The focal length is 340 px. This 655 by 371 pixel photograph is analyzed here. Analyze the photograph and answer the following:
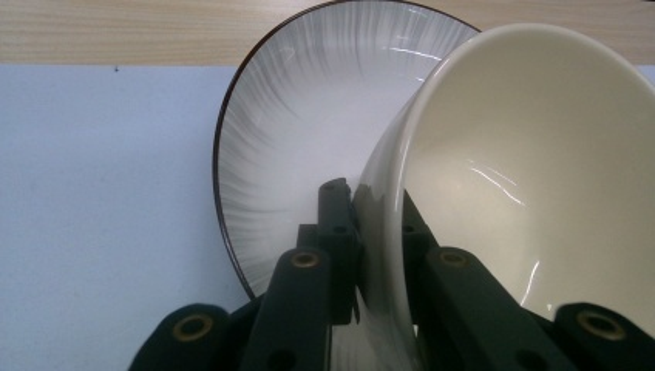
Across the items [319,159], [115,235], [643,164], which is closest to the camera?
[643,164]

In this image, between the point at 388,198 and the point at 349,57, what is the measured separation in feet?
0.366

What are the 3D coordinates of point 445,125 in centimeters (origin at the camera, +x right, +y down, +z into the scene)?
(4.3, -2.2, 12.3)

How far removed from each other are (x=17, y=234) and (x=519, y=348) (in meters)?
0.148

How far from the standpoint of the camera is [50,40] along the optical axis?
16.2 cm

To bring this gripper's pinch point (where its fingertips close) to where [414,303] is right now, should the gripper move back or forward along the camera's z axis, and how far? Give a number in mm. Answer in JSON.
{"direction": "back", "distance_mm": 44}

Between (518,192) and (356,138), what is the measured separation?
7.2 centimetres

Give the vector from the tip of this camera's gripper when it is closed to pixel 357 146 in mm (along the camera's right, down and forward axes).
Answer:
(4, -26, 43)

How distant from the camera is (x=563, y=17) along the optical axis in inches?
11.68

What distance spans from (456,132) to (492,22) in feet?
0.638

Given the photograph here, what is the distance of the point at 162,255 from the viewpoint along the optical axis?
12.4 cm

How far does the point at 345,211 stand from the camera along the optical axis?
0.085 metres

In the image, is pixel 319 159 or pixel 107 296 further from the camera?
pixel 319 159

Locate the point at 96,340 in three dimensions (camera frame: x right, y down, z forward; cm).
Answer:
(-7.6, 5.1, 10.9)

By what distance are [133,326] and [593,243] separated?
0.160 meters

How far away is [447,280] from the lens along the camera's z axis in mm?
60

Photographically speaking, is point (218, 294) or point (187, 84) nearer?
point (218, 294)

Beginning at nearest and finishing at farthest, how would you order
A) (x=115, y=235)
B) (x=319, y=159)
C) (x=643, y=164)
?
1. (x=643, y=164)
2. (x=115, y=235)
3. (x=319, y=159)

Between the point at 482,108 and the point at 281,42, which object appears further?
the point at 281,42

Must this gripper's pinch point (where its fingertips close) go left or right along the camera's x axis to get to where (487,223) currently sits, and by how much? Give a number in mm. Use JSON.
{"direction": "right", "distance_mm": 54}

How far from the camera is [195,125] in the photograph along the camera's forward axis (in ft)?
0.473

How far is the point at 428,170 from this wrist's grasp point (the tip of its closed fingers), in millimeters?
42

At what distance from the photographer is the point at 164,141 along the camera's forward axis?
0.138 meters

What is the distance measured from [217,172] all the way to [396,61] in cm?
11.0

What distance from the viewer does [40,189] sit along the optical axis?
4.71 inches

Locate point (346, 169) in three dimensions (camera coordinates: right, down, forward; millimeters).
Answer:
(9, -7, 151)

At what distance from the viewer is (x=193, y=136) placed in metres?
0.142
